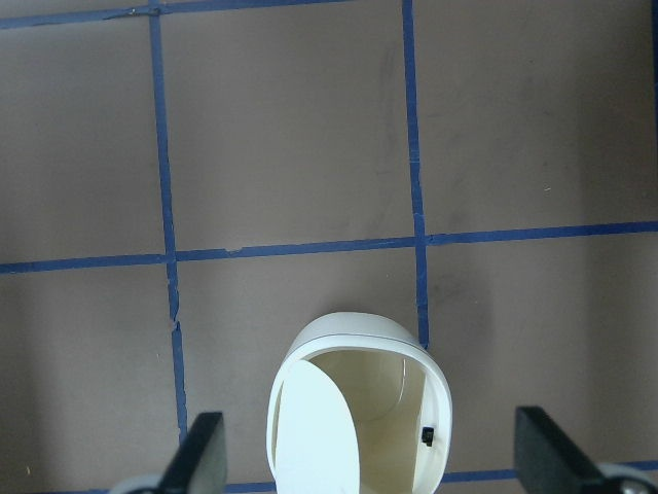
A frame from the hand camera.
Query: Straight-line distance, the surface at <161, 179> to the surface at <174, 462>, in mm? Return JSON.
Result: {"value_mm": 383}
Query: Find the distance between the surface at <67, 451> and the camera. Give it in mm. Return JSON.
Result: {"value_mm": 478}
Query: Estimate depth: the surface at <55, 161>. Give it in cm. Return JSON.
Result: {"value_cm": 45.7}
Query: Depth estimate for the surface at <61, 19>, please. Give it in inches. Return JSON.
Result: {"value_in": 17.7}
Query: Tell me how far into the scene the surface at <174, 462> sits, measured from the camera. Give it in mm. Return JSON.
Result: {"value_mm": 115}
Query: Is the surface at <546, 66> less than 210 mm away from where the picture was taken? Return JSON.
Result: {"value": false}
